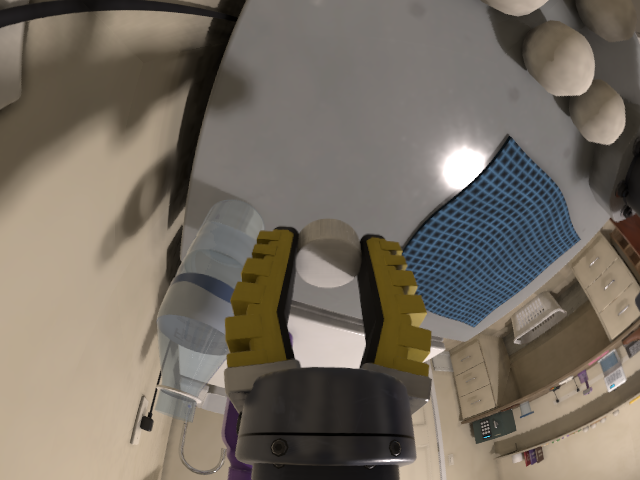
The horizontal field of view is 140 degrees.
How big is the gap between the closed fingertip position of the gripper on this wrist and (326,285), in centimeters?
1.5

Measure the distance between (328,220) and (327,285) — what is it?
1.31 inches

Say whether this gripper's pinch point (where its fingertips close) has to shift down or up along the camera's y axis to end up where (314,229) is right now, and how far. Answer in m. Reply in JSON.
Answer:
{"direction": "up", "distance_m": 0.018}

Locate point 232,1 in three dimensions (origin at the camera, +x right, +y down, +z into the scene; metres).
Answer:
(-0.091, -0.247, 0.180)

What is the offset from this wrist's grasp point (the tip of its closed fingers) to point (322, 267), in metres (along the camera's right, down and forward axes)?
(-0.003, 0.000, 0.003)

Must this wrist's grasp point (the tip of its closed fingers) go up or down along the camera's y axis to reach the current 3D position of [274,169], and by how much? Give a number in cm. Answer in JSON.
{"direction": "up", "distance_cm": 7.8}

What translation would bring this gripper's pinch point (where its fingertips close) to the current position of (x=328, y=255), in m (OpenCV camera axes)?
(0.000, -0.006, -0.001)

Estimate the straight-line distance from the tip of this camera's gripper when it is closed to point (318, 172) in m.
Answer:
0.136

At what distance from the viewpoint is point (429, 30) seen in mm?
143

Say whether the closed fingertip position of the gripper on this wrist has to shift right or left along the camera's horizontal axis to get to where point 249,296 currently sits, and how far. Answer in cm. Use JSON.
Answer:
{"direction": "left", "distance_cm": 2.9}

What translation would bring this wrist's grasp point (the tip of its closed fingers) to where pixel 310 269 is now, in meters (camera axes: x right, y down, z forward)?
(-0.009, 0.001, 0.004)

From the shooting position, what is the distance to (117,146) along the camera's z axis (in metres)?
0.141

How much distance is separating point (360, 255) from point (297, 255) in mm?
29

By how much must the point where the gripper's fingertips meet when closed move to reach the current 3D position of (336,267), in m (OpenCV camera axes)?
(0.004, 0.000, 0.003)

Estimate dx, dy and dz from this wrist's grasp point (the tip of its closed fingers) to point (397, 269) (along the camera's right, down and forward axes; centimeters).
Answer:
(3.0, 0.0, -1.0)

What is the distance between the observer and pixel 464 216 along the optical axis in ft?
0.838

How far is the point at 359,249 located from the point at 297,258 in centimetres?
2.9

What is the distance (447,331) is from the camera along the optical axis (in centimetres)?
43.9

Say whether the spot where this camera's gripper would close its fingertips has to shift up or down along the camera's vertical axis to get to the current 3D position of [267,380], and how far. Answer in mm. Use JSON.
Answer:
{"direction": "down", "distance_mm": 22}

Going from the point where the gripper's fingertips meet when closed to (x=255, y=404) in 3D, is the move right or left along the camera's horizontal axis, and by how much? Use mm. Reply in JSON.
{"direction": "left", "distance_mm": 20}
